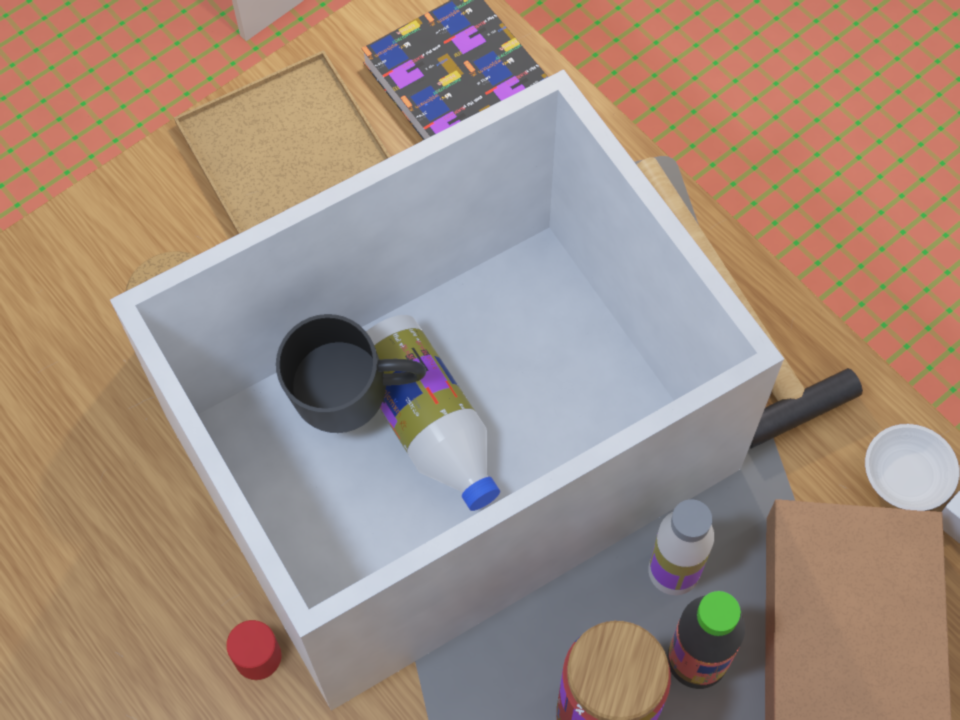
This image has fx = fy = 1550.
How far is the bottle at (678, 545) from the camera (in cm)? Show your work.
True size ≈ 4.2 cm
Opposite edges: (656, 538), (708, 555)
Size in the image = √((708 - 656)² + (555 - 538)²) = 55 px
Depth = focal length × true size / size in the image = 1550 × 4.2 / 55 = 118.4 cm
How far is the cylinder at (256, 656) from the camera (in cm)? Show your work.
True size ≈ 5.1 cm
Opposite edges: (240, 623), (267, 677)
Size in the image = √((267 - 240)² + (677 - 623)²) = 60 px
Depth = focal length × true size / size in the image = 1550 × 5.1 / 60 = 131.7 cm
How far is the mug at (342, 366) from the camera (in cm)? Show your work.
True size ≈ 9.7 cm
Opposite edges: (305, 319), (377, 410)
Size in the image = √((377 - 305)² + (410 - 319)²) = 116 px
Depth = focal length × true size / size in the image = 1550 × 9.7 / 116 = 129.6 cm
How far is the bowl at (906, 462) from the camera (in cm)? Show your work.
True size ≈ 7.8 cm
Opposite edges: (878, 434), (945, 500)
Size in the image = √((945 - 878)² + (500 - 434)²) = 94 px
Depth = focal length × true size / size in the image = 1550 × 7.8 / 94 = 128.6 cm
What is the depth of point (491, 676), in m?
1.256
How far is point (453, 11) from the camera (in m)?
1.513
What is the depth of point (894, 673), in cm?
120.6
